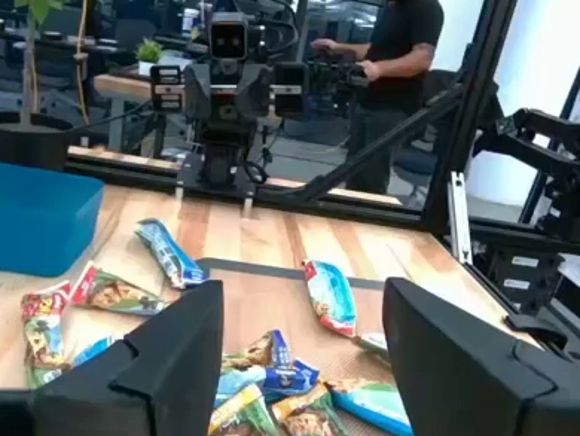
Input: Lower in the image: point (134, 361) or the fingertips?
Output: In the image, point (134, 361) appears lower than the fingertips.
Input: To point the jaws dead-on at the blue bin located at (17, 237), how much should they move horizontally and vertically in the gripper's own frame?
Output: It's 24.0 cm to the left and 11.2 cm down.
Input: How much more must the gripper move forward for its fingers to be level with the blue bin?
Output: 31.5 cm or so.
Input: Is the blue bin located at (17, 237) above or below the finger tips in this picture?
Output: The blue bin located at (17, 237) appears above the finger tips in the picture.
